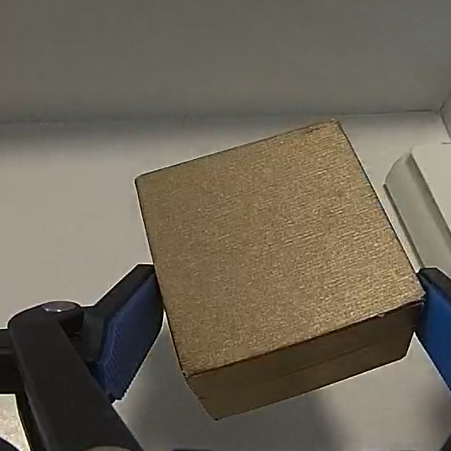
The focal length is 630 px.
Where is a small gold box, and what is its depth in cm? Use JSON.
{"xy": [283, 273], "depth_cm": 13.5}
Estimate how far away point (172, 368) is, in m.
0.215
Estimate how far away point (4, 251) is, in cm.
22.1
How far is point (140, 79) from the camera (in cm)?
26.3
